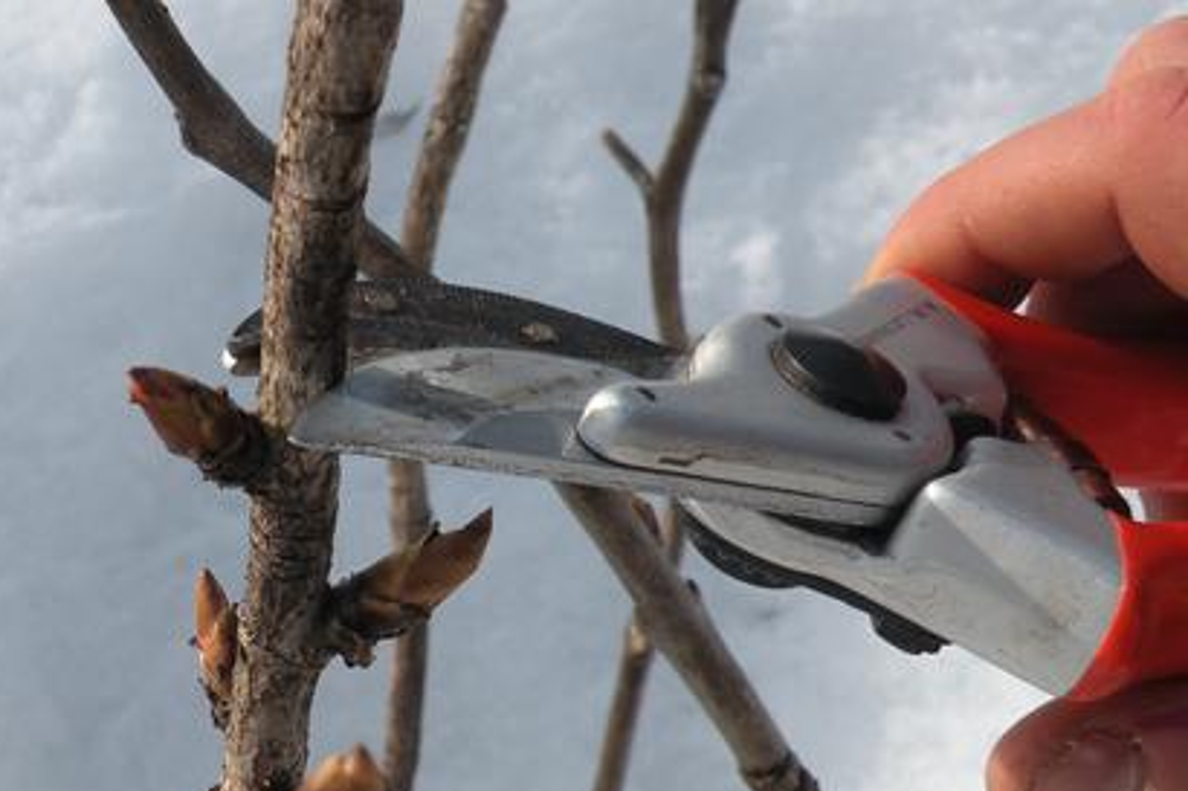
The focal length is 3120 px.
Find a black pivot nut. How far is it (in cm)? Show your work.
Pixel: (841, 375)
Endpoints: (775, 343), (902, 401)
Span in pixels = √((902 - 775)² + (401 - 343)²) = 140 px
Real span ≈ 2.0 cm
Depth = focal length · real span / span in pixels = 3120 · 2.0 / 140 = 44.6 cm
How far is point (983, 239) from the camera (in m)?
0.523
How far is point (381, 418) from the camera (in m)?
0.394
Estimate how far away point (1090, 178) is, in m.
0.502
